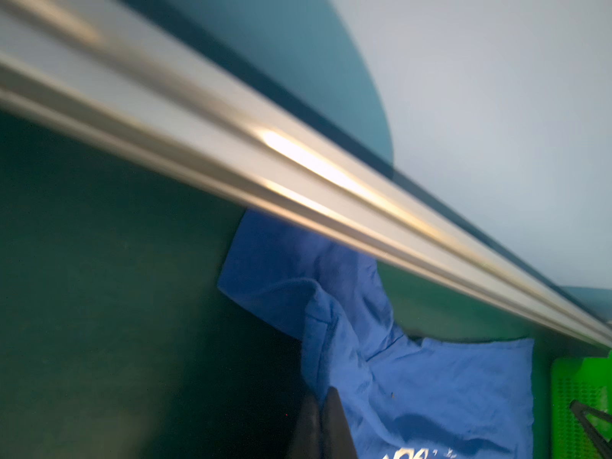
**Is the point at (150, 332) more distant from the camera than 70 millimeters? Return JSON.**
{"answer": true}

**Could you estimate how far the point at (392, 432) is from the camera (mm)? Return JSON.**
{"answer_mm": 228}

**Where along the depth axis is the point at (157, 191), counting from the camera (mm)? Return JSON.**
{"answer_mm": 161}

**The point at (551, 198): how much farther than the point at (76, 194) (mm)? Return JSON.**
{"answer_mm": 35}

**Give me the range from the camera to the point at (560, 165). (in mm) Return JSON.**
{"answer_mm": 145}

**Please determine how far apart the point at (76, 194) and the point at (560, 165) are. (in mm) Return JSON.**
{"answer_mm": 273}

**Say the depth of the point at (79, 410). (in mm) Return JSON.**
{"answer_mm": 134}

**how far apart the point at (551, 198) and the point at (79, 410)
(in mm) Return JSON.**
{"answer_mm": 315}

